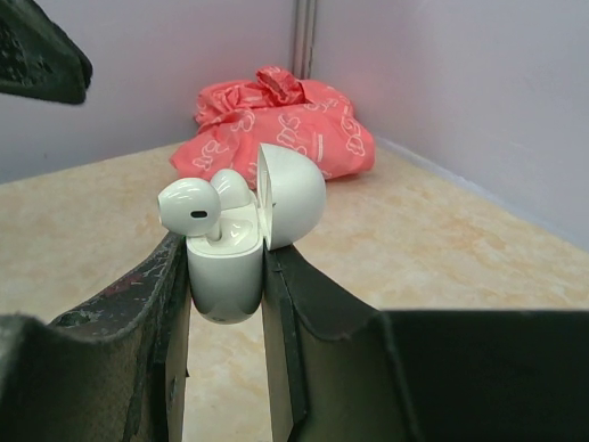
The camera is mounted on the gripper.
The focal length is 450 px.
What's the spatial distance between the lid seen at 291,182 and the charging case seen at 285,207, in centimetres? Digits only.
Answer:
0.7
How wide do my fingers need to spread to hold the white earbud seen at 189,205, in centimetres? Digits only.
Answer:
1.5
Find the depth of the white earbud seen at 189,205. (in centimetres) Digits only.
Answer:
11.1
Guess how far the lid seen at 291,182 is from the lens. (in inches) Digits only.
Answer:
4.4
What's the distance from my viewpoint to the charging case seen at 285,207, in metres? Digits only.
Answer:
0.109
